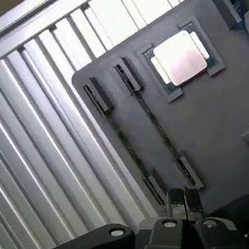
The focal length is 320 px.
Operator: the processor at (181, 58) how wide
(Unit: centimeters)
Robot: 4.5
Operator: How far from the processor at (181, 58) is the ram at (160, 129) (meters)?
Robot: 0.073
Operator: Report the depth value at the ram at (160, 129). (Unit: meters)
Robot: 0.321
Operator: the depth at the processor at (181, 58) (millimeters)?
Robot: 302
